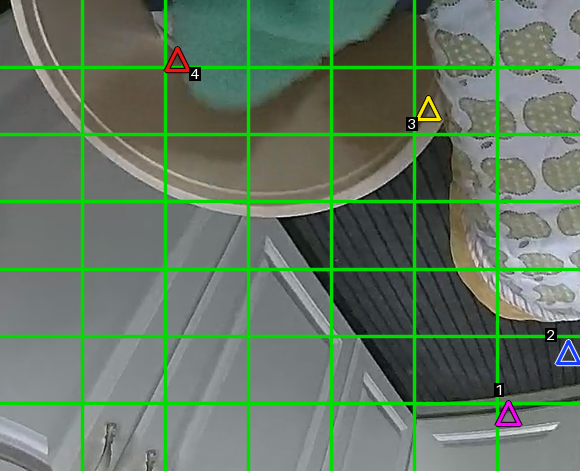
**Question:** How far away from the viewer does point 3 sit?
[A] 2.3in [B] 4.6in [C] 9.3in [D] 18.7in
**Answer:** C

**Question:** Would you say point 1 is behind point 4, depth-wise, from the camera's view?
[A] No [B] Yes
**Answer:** B

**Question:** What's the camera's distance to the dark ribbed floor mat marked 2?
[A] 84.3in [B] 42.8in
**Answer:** B

